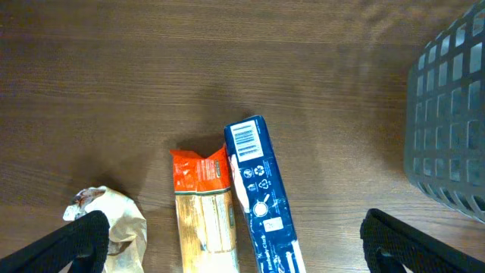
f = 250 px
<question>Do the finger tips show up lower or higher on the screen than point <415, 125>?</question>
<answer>The finger tips are lower in the 2D image.</answer>
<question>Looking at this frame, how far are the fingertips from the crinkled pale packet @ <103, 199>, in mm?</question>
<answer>Approximately 302 mm.</answer>
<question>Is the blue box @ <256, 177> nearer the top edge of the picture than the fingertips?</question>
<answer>Yes.</answer>
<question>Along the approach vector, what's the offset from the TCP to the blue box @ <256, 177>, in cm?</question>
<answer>18 cm ahead.</answer>
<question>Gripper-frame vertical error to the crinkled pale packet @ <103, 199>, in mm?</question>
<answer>Go 147 mm down.</answer>
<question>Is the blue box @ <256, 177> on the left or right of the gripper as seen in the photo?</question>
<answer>I'd say right.</answer>
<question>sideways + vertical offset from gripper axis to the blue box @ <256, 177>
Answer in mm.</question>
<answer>The gripper should go 17 mm right and 102 mm down.</answer>
